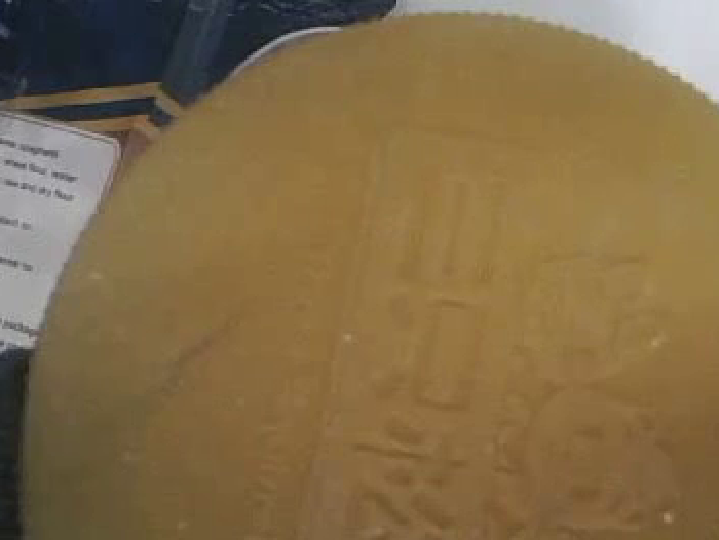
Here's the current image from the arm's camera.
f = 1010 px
**What distance is the point at (x=118, y=395) from the camera at? Give it in inches.**
3.8in

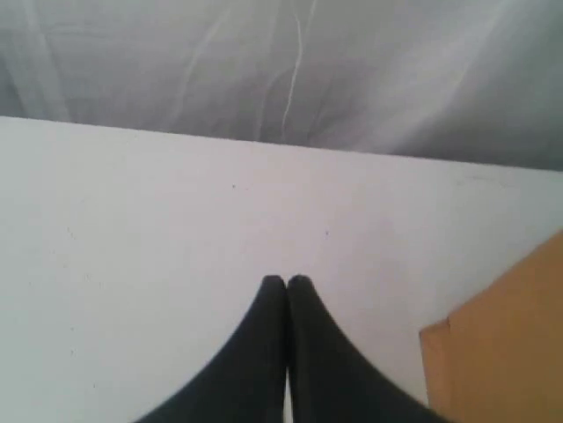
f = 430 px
**What distance is the point at (x=126, y=17) from the camera at? Give it in inches.**
19.7in

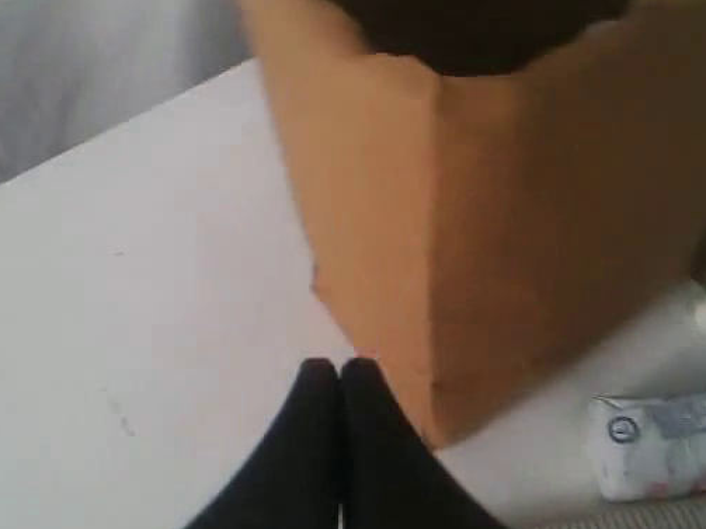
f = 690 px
**What distance is the carton near (x=675, y=441) from the camera at? Give it in inches.**
13.5in

